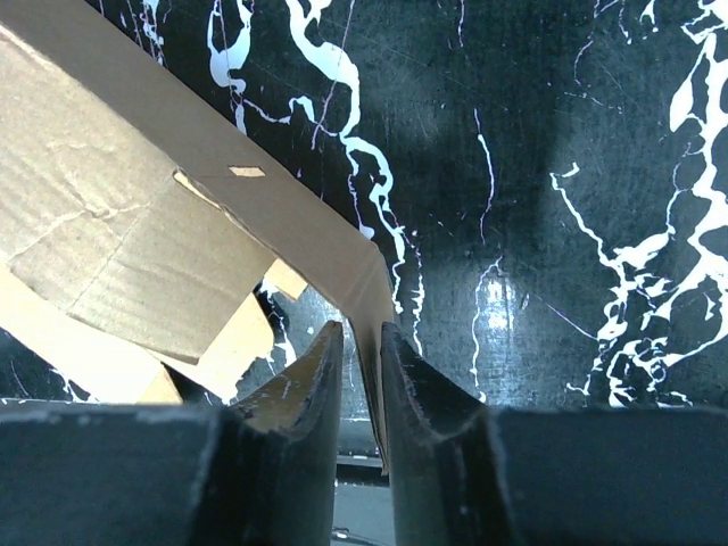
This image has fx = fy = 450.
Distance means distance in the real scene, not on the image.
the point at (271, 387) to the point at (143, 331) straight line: 55 millimeters
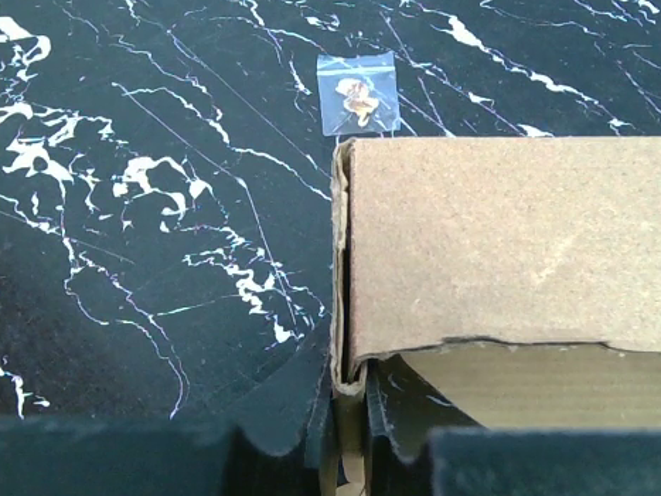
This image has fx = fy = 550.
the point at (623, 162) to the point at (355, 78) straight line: 200 millimeters
